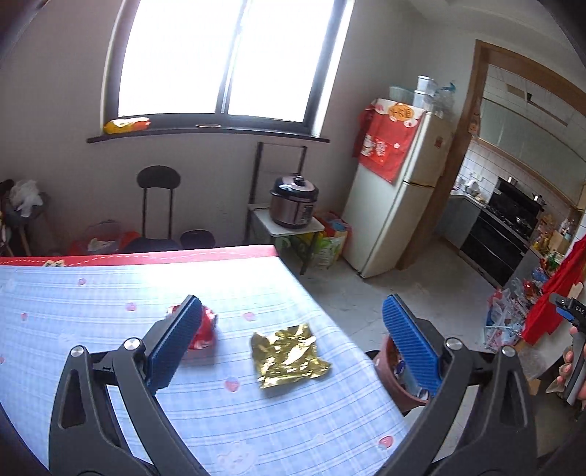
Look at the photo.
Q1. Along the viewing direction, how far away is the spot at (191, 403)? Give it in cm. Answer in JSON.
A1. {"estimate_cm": 26.3}

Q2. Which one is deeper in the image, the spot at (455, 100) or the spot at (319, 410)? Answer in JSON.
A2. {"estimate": "spot at (455, 100)"}

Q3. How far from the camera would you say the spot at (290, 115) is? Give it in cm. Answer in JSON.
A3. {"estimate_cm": 148.5}

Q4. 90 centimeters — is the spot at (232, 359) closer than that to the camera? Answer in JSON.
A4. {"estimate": true}

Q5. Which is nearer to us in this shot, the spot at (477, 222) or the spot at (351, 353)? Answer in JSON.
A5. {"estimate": "spot at (351, 353)"}

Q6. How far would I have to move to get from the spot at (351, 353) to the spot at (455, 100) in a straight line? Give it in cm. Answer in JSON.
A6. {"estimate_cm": 194.1}

